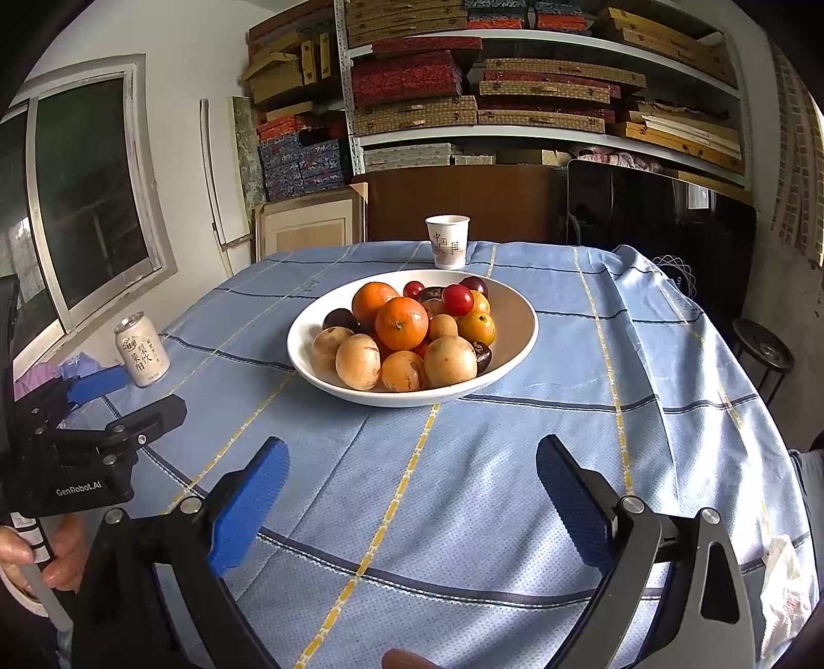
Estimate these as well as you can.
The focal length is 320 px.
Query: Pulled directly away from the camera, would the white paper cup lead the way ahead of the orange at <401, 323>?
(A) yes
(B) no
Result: (A)
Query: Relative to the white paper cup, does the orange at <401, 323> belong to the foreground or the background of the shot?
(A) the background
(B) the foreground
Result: (B)
